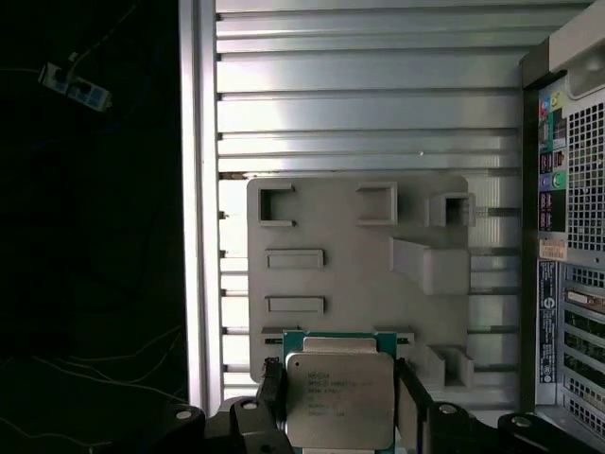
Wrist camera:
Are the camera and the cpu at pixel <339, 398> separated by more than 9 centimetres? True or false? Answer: true
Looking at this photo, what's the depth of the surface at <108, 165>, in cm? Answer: 119.2 centimetres
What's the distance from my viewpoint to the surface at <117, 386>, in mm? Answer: 1246 millimetres
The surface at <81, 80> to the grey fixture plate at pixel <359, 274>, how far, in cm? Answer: 122.4 centimetres
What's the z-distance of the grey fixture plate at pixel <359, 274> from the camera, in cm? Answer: 37.0 centimetres
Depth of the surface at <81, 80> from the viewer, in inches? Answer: 46.4 inches
